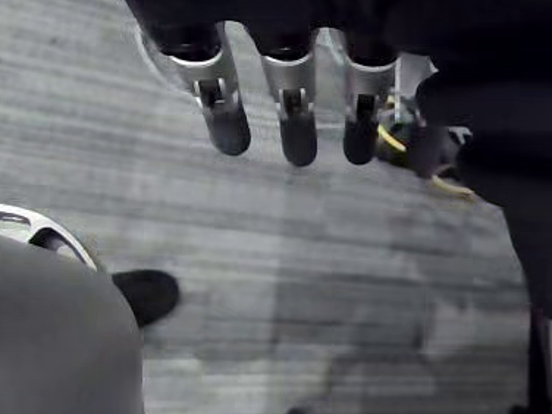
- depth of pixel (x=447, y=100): 0.069 metres
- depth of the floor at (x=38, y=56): 0.652 metres
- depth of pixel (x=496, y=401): 0.709 metres
